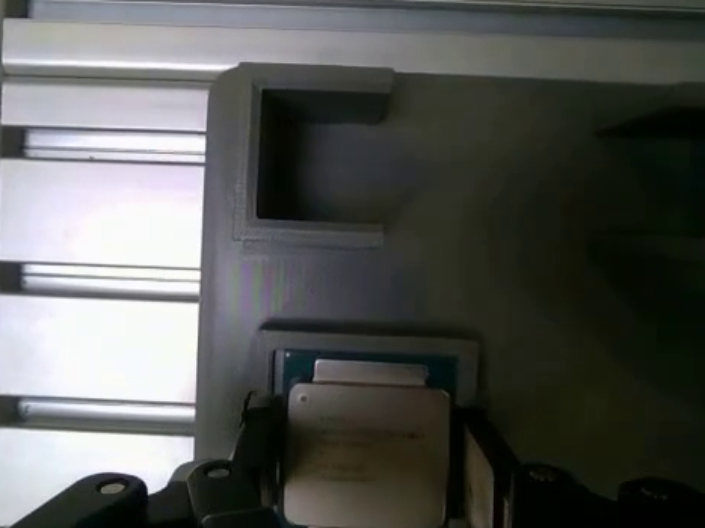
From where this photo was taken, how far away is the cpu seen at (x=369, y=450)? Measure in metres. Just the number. 0.156
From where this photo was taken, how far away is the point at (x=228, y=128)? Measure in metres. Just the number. 0.162
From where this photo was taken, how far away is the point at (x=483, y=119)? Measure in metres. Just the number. 0.166
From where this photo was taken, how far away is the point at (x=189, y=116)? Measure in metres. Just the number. 0.168
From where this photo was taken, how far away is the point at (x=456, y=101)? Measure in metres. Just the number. 0.165
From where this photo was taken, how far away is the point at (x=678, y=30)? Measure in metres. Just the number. 0.173
